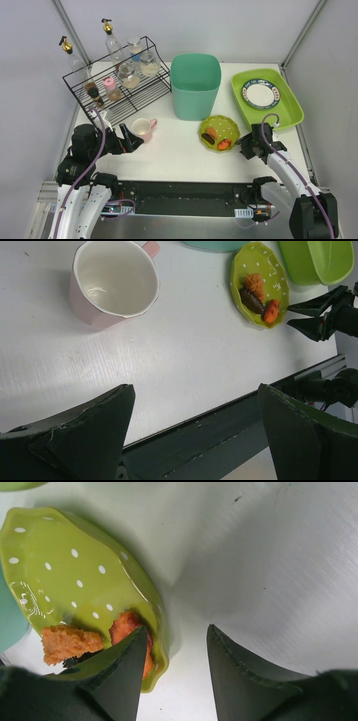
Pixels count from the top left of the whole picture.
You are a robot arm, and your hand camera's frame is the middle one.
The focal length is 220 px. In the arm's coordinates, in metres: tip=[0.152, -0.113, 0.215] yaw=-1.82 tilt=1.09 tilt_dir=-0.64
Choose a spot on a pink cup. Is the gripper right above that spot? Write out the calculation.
Pink cup: pixel (113, 284)
Where the gripper would land: (114, 384)
Error right in the picture ≈ -0.015 m
Error up in the picture ≈ 0.132 m
Picture right, in the arm's axes = (cos(yaw), sin(yaw)) = (cos(-1.82), sin(-1.82)) = (-0.247, -0.969)
Picture up, in the arm's axes = (-sin(yaw), cos(yaw)) = (0.969, -0.247)
Move = error right × picture right + error up × picture up = -0.015 × (-0.247, -0.969) + 0.132 × (0.969, -0.247) = (0.132, -0.018) m
Target = tip + move = (0.152, -0.113) + (0.132, -0.018) = (0.284, -0.131) m
Distance to move = √(0.132² + (-0.018)²) = 0.133 m
Lined up (within 0.02 m)? 0.133 ≥ 0.02, so no
